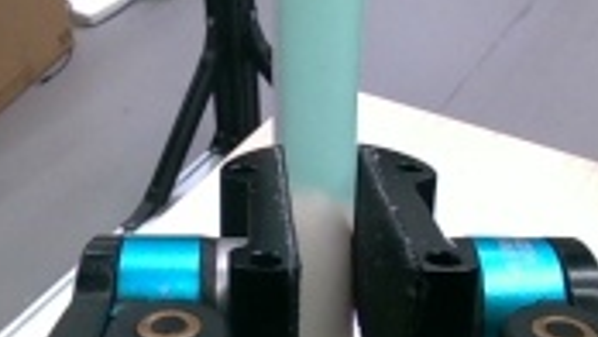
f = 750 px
In terms of distance from the camera, does point (x=32, y=49) exceed point (x=324, y=225)?
yes
closer one? point (x=29, y=125) / point (x=207, y=204)
Point (x=207, y=204).
dist point (x=427, y=87) to point (x=135, y=12)?
Best guess: 1.00 m.
Guess how far point (x=403, y=80) is from the lens.
Around 2.08 m.
What distance separates point (x=207, y=204) from point (x=403, y=80)?
roughly 1.46 m
how far away is point (x=135, y=12) from the camera in this shot
About 2.43 m from the camera.
Camera-to-point (x=427, y=87) range?
Its depth is about 2.05 m.
What is the true 3D distance from point (x=324, y=225) to point (x=32, y=49)?
Best guess: 2.10 m.
